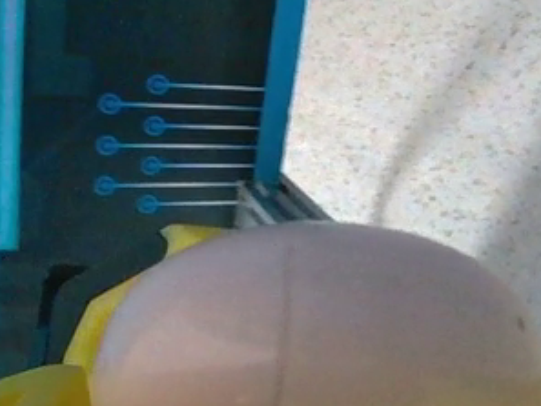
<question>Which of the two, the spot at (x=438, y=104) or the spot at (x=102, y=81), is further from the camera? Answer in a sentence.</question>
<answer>Given the spot at (x=438, y=104) and the spot at (x=102, y=81), the farther one from the lens is the spot at (x=102, y=81).</answer>
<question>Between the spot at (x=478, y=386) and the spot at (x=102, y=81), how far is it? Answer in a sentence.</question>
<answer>In the real scene, the spot at (x=102, y=81) and the spot at (x=478, y=386) are separated by 0.550 meters, point to point.</answer>
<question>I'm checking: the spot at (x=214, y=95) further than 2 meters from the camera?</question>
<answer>no</answer>
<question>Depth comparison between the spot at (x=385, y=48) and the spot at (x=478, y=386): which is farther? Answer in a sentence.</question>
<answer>Measured from the camera, the farther of the spot at (x=385, y=48) and the spot at (x=478, y=386) is the spot at (x=385, y=48).</answer>
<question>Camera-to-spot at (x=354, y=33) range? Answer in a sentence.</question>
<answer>The estimated depth of the spot at (x=354, y=33) from the camera is 0.469 meters.</answer>
